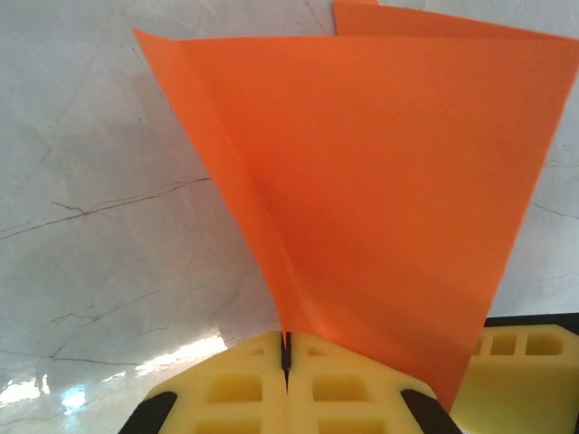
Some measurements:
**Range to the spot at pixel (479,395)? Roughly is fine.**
12 centimetres.

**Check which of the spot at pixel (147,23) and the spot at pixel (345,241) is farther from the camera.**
The spot at pixel (345,241).

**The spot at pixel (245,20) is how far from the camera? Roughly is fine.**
10 centimetres.

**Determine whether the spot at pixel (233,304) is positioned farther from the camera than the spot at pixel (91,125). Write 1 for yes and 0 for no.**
1

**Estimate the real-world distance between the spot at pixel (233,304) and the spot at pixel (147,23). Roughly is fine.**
8 centimetres.

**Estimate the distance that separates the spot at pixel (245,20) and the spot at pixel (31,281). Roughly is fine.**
9 centimetres.

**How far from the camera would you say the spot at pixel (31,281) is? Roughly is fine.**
9 centimetres.

